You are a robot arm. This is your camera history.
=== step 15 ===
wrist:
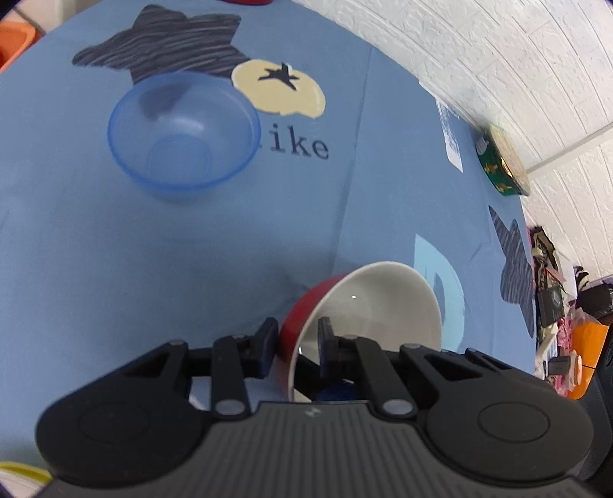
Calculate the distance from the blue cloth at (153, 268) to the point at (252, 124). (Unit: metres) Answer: 0.116 meters
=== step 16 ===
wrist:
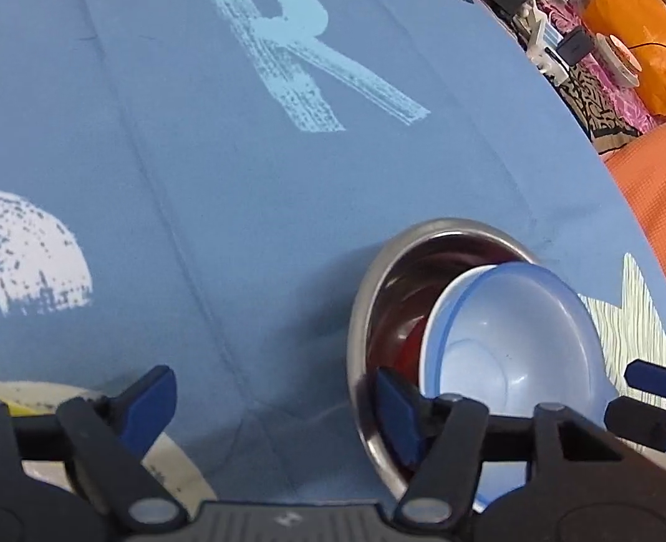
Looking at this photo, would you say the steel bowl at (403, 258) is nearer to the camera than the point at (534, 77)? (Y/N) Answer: Y
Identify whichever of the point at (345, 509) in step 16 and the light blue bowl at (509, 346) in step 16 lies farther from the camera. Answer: the light blue bowl at (509, 346) in step 16
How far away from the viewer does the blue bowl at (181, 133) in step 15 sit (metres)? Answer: 0.191 meters
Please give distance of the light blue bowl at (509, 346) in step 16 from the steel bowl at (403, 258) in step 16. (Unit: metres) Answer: 0.059 meters
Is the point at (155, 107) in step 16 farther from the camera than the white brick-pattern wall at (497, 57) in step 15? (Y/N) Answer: N
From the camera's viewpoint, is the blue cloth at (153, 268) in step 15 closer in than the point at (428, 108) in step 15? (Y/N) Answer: Y
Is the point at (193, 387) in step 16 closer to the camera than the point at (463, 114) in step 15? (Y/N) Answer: Y
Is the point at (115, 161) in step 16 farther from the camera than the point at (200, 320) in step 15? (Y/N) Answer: Y
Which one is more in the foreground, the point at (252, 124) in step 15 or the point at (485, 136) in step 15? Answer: the point at (252, 124) in step 15
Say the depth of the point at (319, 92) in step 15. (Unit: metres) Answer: 0.284 meters
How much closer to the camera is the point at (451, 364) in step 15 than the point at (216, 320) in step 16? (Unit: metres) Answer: 0.107 meters
